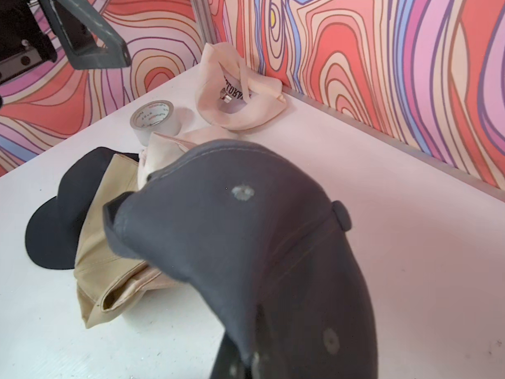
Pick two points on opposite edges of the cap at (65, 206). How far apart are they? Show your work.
Actual size ≈ 18.9 cm
Edge pixels: (42, 266), (88, 152)
Size in the image = √((88 - 42)² + (266 - 152)²) = 123 px
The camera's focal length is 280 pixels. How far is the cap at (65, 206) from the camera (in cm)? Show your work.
Depth = focal length × actual size / size in the image = 280 × 18.9 / 123 = 43.0 cm
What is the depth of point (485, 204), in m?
0.401
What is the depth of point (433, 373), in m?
0.287
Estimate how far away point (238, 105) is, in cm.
62.8
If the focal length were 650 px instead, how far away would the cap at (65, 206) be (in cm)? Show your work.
Depth = focal length × actual size / size in the image = 650 × 18.9 / 123 = 99.9 cm
